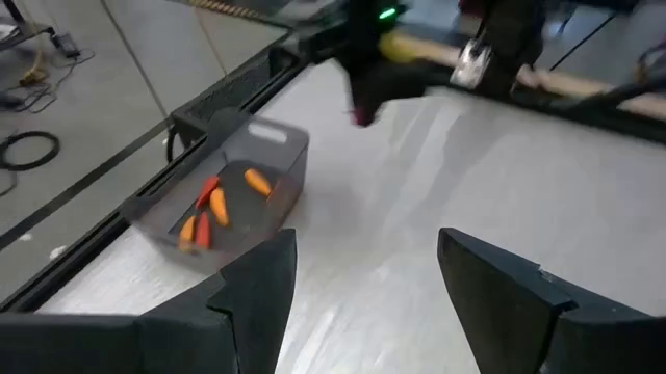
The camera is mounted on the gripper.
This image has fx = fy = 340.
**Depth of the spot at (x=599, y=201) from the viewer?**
47.0 centimeters

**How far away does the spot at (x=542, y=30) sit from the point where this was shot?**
55.1 centimeters

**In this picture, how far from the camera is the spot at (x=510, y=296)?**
6.9 centimeters

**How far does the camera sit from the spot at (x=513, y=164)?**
51.5 centimeters

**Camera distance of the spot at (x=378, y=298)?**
36.4 centimeters

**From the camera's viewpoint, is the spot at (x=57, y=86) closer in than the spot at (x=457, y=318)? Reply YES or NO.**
NO

